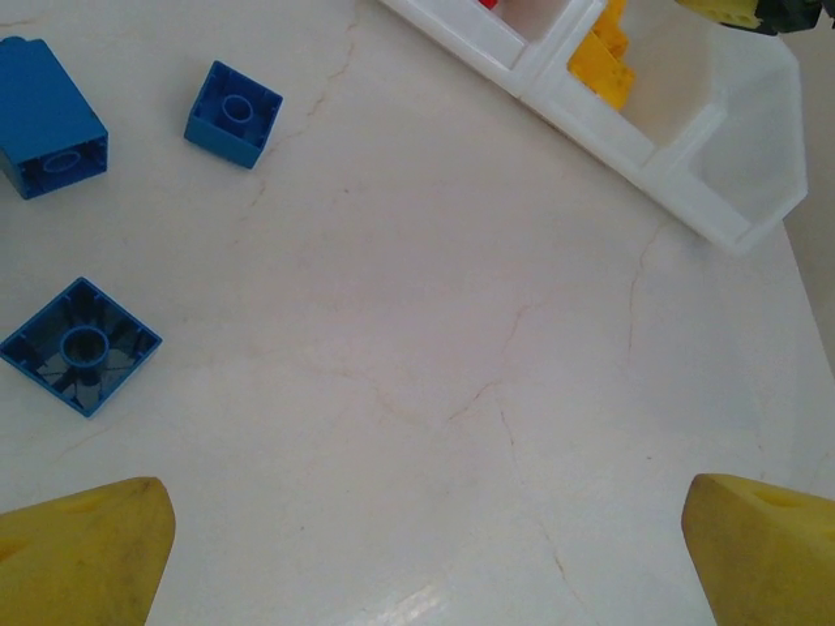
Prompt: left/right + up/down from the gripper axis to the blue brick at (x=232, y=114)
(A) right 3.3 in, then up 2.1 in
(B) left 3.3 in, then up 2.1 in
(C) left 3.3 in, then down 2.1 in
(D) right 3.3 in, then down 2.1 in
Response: (B) left 3.3 in, then up 2.1 in

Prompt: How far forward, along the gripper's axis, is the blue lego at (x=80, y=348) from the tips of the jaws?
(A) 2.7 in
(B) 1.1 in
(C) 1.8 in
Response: (A) 2.7 in

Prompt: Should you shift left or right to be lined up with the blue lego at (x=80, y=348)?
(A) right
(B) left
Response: (B) left

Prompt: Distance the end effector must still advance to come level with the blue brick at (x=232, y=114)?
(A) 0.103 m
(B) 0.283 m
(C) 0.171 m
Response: (C) 0.171 m

